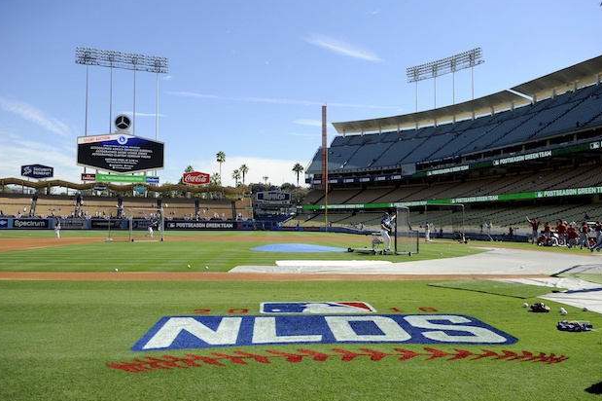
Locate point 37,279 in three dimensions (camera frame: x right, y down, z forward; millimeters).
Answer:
(-8118, 2445, 12125)

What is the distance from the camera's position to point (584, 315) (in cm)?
734

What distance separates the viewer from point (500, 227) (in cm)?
4145

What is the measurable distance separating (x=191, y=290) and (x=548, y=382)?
8.17 meters

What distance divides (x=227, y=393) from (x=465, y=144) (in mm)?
66006

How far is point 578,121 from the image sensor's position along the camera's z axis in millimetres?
45626

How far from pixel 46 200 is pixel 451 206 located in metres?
69.9

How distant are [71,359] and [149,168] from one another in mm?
54587

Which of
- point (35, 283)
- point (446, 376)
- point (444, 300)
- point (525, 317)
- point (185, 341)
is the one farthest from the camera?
point (35, 283)

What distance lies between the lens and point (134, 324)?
6503 millimetres

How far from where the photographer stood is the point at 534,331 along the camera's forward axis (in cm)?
621

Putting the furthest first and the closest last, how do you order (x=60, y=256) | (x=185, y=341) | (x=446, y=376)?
(x=60, y=256), (x=185, y=341), (x=446, y=376)

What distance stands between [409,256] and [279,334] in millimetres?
15961

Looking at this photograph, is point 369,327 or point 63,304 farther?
point 63,304

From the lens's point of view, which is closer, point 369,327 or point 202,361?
point 202,361

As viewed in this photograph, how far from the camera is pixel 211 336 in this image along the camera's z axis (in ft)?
19.2

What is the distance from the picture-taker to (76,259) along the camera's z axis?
1854 cm

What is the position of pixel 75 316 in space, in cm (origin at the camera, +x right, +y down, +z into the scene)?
(-405, 209, 705)

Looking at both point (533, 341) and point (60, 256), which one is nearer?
point (533, 341)

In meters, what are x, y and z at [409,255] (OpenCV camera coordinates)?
(5.78, 2.92, 20.75)

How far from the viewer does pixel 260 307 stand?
7940 millimetres

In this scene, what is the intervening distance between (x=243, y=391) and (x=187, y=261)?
14964mm

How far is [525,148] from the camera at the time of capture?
2078 inches
